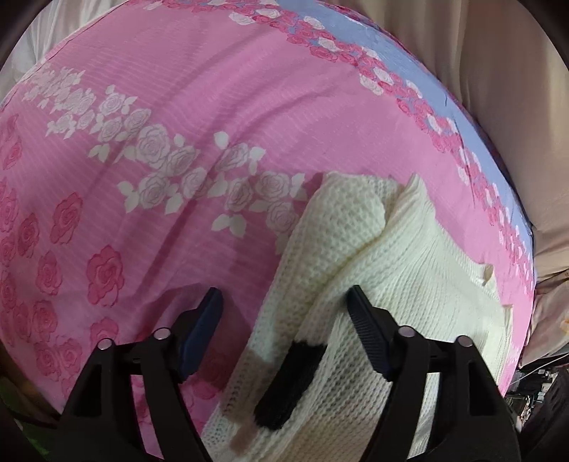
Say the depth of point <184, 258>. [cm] 11 centimetres
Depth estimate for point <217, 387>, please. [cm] 10 centimetres
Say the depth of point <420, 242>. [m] 0.14 metres
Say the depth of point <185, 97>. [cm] 13 centimetres
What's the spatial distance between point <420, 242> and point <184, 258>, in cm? 16 centimetres
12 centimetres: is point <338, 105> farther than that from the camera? Yep
